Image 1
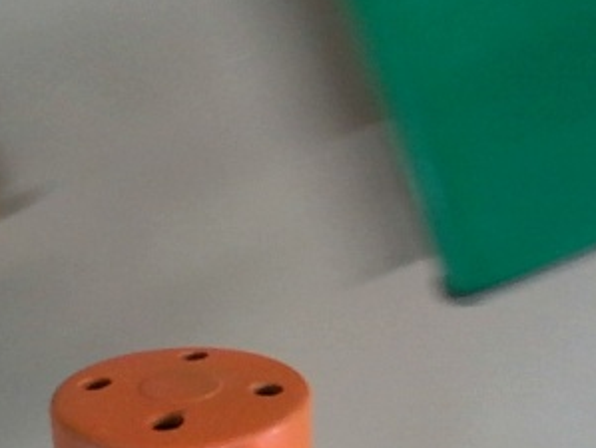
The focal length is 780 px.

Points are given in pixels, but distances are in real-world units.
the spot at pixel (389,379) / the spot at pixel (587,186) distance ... 15.8 cm
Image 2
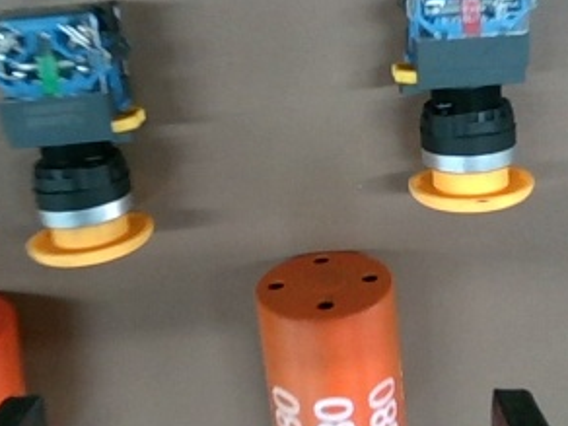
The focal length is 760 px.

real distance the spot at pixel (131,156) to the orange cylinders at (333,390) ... 10.0 cm
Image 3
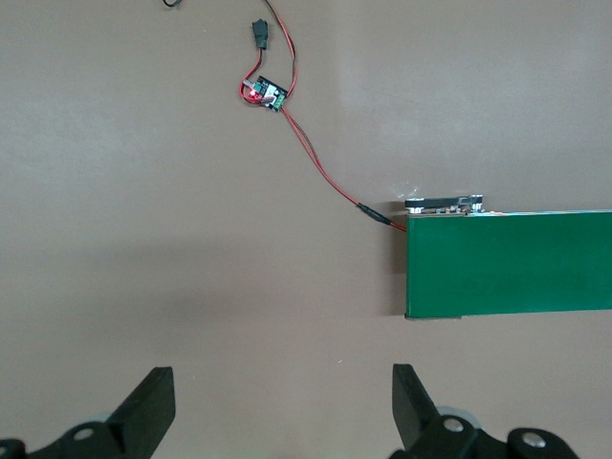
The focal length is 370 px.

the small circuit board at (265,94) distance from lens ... 54.8 cm
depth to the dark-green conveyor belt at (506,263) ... 53.1 cm
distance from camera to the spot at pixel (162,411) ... 13.8 cm
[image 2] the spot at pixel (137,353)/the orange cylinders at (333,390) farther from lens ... The spot at pixel (137,353)
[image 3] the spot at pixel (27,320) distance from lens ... 61.3 cm
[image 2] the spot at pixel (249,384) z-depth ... 29.2 cm
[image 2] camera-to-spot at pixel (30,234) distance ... 26.9 cm
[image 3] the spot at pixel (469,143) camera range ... 57.3 cm
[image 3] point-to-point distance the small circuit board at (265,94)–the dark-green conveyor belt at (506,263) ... 42.8 cm
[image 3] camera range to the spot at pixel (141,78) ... 55.2 cm
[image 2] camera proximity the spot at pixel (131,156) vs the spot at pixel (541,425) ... The spot at pixel (541,425)
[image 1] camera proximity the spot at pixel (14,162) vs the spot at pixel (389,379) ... The spot at pixel (14,162)
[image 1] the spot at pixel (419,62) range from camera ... 24.9 cm
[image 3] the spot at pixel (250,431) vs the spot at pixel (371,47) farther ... The spot at pixel (250,431)
